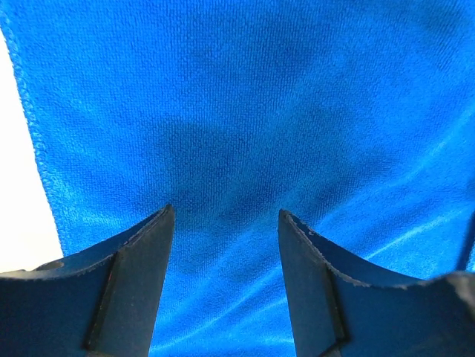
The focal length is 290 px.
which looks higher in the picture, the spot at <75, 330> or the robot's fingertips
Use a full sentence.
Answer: The robot's fingertips are higher in the picture.
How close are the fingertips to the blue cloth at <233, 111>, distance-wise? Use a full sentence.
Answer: The blue cloth at <233, 111> sits 0.052m from the gripper's fingertips.
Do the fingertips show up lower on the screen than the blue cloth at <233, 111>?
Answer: Yes.
